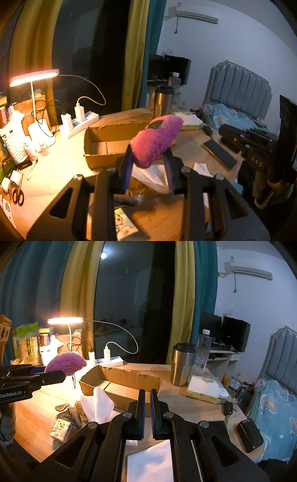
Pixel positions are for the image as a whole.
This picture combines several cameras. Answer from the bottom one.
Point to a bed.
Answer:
(274,408)

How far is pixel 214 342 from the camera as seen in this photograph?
1.43m

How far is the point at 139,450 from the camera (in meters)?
0.20

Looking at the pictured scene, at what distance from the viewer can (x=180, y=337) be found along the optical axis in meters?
0.96

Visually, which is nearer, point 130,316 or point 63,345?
point 63,345

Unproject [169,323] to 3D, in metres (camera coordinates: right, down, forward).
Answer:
(0.225, -0.377, 1.061)

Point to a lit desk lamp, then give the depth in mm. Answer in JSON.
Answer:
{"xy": [64, 321], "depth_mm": 341}

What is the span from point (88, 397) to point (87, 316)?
0.53 m

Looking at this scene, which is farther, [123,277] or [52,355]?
[123,277]

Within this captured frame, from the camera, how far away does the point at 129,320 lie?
91.2 cm

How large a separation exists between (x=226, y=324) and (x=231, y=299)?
573 mm

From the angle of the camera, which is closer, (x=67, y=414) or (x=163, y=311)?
(x=67, y=414)

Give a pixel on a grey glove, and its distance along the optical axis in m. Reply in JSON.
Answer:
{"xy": [72, 413], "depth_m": 0.231}

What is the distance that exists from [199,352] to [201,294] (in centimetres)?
80.0

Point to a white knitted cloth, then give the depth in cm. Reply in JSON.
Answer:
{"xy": [100, 406], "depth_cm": 24.2}

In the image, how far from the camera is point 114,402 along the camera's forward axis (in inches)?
12.22

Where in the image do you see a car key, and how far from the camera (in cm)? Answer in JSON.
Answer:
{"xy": [228, 408], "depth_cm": 30.0}

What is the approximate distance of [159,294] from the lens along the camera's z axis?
0.93 meters

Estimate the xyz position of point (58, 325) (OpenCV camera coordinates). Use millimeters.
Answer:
(-574, -236, 552)

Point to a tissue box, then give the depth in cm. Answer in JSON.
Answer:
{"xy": [204, 391], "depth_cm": 34.8}

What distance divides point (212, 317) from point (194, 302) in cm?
58.6

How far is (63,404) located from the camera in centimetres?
29.5

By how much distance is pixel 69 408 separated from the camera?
0.811 feet
